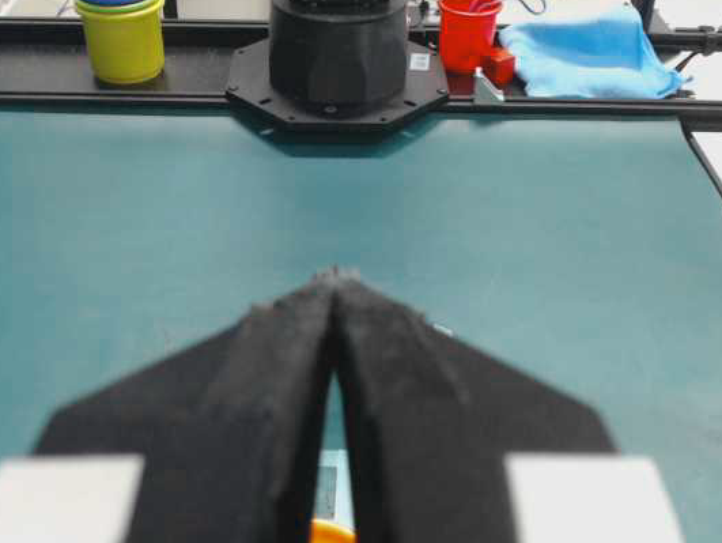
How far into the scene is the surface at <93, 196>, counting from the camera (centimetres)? Approx. 65 centimetres.
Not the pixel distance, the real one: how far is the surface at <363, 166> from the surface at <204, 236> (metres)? Approx. 0.16 metres.
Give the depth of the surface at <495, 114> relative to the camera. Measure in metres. Approx. 0.79 metres.
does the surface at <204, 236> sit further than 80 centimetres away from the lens No.
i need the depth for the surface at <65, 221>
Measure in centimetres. Approx. 61 centimetres.
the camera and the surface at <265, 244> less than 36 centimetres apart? No.
